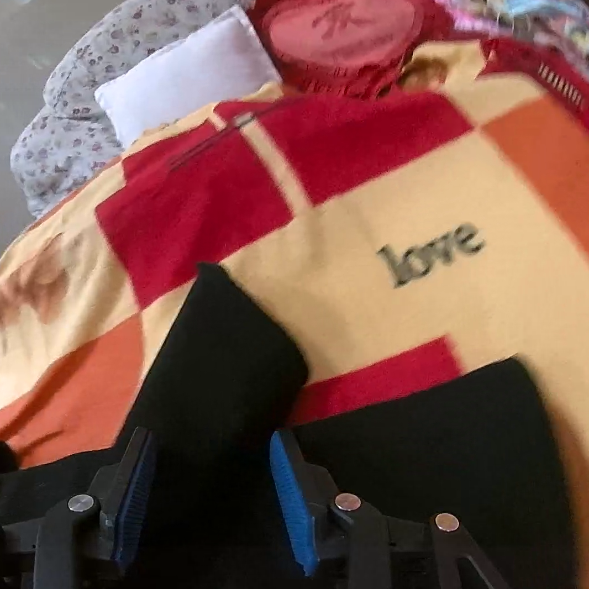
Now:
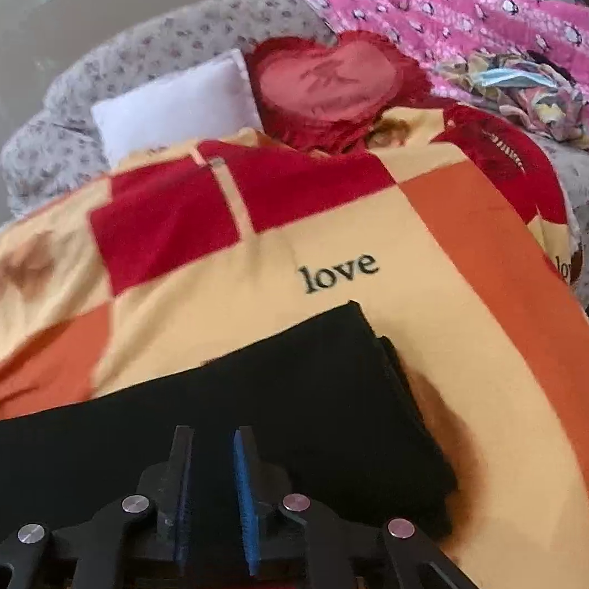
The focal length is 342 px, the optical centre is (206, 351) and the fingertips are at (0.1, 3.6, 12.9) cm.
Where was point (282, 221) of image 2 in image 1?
[344, 187]
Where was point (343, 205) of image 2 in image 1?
[417, 159]
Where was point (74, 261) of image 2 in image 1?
[88, 269]
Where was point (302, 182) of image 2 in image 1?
[359, 133]
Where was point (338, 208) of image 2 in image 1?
[413, 164]
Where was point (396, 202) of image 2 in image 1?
[482, 151]
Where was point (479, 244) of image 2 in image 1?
out of view
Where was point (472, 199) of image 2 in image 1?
[567, 145]
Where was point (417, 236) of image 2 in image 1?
[521, 196]
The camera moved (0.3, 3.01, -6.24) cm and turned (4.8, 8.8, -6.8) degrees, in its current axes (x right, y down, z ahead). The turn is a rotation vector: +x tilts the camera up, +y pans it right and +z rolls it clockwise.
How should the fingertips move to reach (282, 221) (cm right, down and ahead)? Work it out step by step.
In image 1: (344, 187)
Lens distortion: too large to triangulate
Estimated depth ≈ 24.9 cm
Right of the camera ≈ 5.9 cm
Down from the camera ≈ -10.1 cm
Offset = (right, down, depth) - fingertips = (5.9, -10.1, 24.9) - (0.1, 3.6, 12.9) = (5.8, -13.7, 12.0) cm
Between the fingers? no
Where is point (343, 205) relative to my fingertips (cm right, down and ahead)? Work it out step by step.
In image 1: (417, 159)
Lens distortion: too large to triangulate
Estimated depth ≈ 23.5 cm
Right of the camera ≈ 10.7 cm
Down from the camera ≈ -11.5 cm
Offset = (right, down, depth) - fingertips = (10.7, -11.5, 23.5) - (0.1, 3.6, 12.9) = (10.6, -15.1, 10.6) cm
Between the fingers? no
